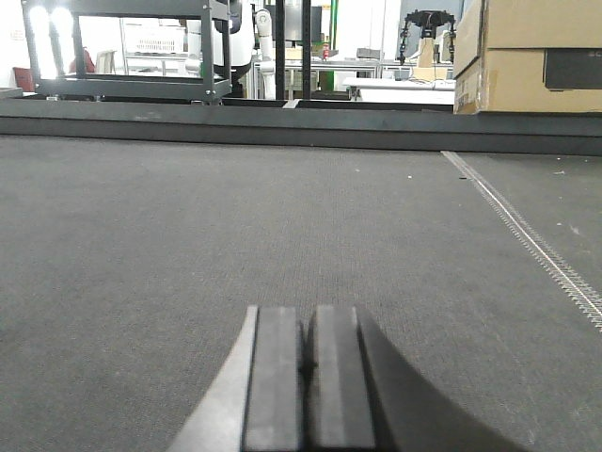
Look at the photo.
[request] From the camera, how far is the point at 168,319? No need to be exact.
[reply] 39 cm.
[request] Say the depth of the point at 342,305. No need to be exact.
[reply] 42 cm.
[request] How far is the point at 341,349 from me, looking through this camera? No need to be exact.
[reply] 9 cm.
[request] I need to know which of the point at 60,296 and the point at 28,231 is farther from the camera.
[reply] The point at 28,231.
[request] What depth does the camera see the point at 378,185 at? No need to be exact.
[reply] 75 cm.
